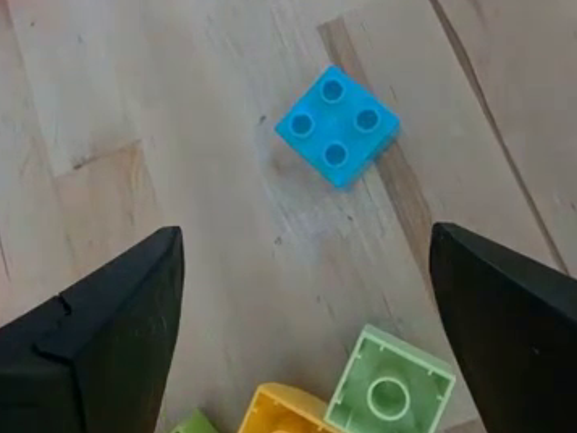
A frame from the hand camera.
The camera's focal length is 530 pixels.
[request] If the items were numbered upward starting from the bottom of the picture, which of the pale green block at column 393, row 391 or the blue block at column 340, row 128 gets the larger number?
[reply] The blue block
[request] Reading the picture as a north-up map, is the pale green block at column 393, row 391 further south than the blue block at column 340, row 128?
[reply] Yes
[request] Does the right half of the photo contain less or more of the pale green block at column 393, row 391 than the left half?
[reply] More
